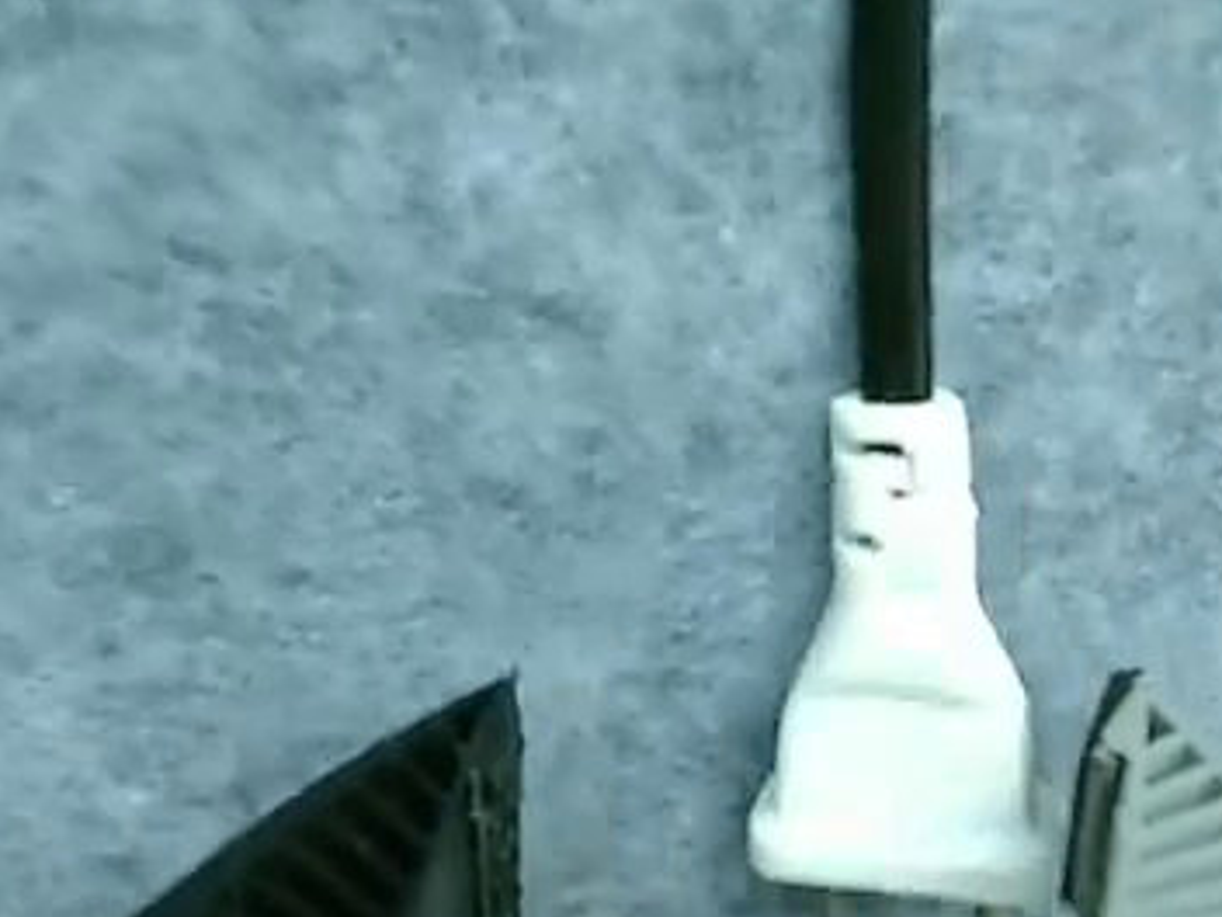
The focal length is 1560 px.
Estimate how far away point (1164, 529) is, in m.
0.123
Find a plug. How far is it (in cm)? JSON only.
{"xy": [897, 793], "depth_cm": 12.7}
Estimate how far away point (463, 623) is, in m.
0.125
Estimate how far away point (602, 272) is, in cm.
11.2
